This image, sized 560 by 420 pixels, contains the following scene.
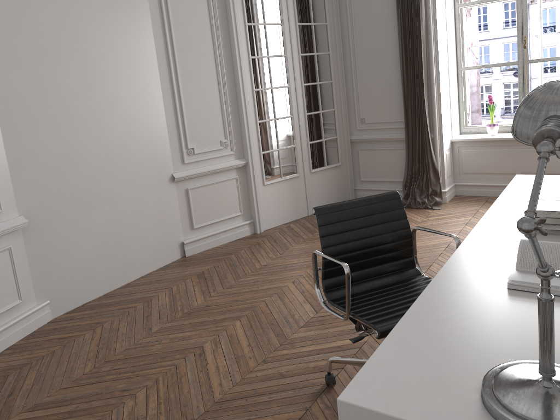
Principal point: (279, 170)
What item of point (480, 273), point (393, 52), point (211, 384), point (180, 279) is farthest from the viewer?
point (393, 52)

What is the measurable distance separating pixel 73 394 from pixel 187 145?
2.49m

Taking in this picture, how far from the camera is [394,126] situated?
5.72 metres

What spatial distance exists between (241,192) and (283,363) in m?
2.58

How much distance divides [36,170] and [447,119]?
428cm

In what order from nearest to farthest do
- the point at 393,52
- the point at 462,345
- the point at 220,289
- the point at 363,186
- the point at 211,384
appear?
1. the point at 462,345
2. the point at 211,384
3. the point at 220,289
4. the point at 393,52
5. the point at 363,186

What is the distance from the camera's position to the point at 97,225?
153 inches

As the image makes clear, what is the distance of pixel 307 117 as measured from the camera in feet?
18.1

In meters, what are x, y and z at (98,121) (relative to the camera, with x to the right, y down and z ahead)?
(-1.46, -0.39, 3.88)

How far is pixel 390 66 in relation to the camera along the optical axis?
221 inches

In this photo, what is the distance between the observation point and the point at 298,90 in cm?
543

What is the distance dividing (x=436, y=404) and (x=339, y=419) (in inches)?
9.2

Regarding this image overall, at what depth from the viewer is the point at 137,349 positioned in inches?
118

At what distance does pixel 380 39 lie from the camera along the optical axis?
5618mm

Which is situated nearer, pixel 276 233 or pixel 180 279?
pixel 180 279

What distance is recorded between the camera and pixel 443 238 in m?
4.39

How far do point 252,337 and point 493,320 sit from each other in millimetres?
1852

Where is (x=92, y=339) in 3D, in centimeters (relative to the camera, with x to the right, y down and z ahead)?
(-124, 112, 319)

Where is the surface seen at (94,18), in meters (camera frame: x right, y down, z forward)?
(-1.48, -1.21, 3.85)

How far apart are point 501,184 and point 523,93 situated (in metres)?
1.06

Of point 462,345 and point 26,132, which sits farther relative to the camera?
point 26,132

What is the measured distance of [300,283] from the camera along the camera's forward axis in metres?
3.73

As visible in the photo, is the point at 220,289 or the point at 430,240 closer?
the point at 220,289
